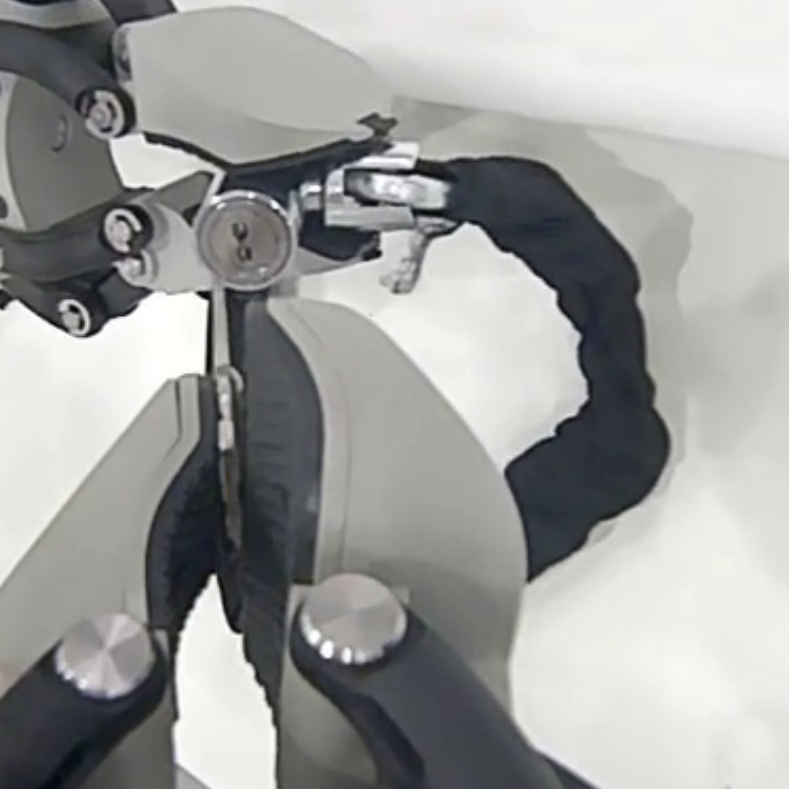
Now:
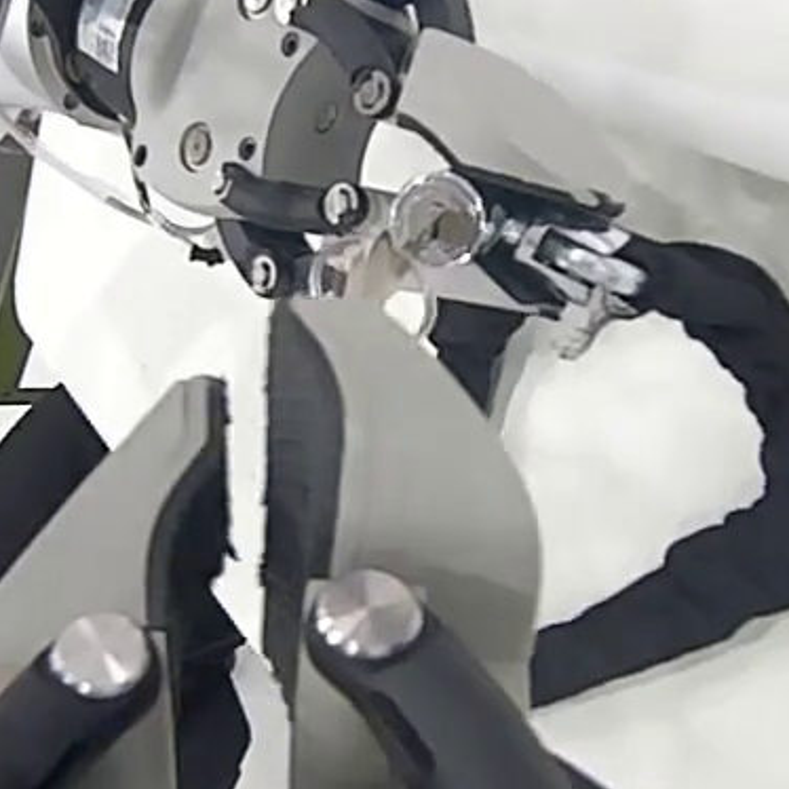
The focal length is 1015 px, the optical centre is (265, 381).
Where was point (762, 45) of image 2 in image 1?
out of view
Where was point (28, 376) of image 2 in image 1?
out of view
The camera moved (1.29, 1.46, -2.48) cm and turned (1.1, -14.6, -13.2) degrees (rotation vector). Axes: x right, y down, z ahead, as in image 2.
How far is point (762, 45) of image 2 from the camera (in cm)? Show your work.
Match in image 1: out of view, so can't triangulate
Depth ≈ 23.6 cm
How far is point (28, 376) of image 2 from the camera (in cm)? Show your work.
Match in image 1: out of view, so can't triangulate
Depth ≈ 117.1 cm
